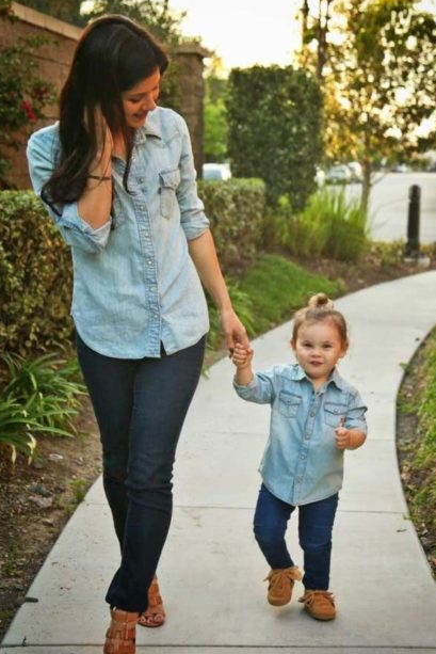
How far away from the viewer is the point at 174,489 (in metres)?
4.88

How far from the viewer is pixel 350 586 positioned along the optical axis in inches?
149

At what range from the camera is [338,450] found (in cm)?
345

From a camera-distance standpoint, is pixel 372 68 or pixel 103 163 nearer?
pixel 103 163

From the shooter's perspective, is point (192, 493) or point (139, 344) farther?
point (192, 493)

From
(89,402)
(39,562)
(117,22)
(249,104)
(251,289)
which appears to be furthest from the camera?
(249,104)

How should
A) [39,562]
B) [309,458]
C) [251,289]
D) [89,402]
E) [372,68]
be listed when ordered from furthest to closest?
1. [372,68]
2. [251,289]
3. [89,402]
4. [39,562]
5. [309,458]

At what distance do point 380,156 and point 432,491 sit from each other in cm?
1384

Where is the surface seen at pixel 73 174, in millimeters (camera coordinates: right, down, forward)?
(-399, -419, 2821)

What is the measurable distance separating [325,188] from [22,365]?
8656 mm

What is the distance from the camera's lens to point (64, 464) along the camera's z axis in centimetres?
522

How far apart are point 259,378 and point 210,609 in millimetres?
838

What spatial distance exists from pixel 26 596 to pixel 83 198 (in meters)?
1.59

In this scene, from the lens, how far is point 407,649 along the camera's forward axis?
3.28m

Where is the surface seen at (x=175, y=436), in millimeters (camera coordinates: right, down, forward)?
(-127, 327, 3040)

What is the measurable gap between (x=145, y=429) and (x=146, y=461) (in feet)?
0.31

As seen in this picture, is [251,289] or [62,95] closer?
[62,95]

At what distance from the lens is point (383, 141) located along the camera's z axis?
57.1 ft

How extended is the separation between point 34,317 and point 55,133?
323 centimetres

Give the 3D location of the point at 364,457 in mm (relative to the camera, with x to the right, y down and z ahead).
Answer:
(779, 694, 5437)

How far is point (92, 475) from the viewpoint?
5.18 meters

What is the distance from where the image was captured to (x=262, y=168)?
13616mm

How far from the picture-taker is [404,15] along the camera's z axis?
279 inches
